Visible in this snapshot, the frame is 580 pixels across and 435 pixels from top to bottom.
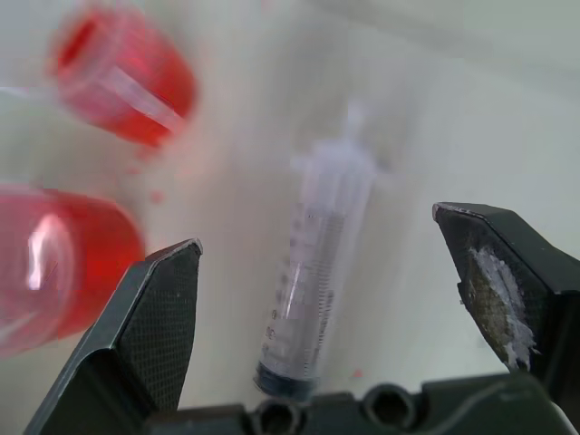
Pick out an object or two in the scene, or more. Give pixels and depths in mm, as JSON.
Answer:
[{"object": "syringe", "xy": [317, 282], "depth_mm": 164}]

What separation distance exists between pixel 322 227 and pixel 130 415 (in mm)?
118

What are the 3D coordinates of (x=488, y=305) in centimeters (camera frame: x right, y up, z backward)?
(4.3, -1.9, -7.5)

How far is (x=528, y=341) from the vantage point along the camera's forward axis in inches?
2.52

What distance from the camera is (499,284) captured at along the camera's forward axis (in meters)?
0.071

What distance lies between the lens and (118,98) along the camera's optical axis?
0.167m

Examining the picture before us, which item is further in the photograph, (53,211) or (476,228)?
(53,211)

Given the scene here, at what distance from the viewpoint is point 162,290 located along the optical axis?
0.078 meters

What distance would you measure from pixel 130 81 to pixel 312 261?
0.387 ft

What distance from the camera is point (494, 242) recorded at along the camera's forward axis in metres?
0.072

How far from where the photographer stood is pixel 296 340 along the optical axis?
0.525ft

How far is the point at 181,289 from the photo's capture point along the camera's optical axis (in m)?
0.089

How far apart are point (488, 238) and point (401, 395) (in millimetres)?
38

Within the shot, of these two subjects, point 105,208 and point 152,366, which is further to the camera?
point 105,208

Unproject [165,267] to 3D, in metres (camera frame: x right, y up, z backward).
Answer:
(-0.027, -0.011, -0.081)

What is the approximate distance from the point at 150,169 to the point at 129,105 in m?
0.043

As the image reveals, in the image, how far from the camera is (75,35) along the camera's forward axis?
6.66 inches
